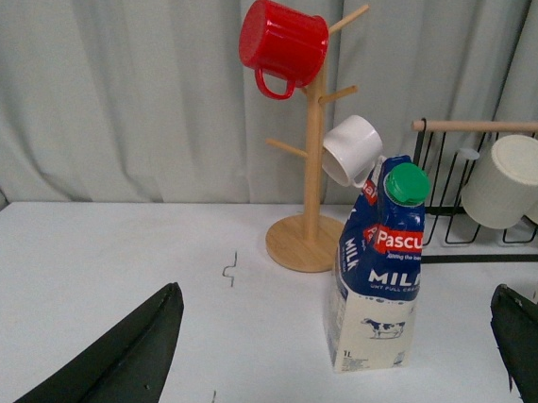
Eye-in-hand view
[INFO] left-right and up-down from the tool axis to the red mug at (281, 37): 2.1 cm left and 3.2 cm up.
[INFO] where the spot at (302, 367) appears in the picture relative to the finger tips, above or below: Below.
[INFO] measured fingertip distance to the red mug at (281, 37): 30.9 cm.
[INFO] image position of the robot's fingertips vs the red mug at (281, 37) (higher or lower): Lower.
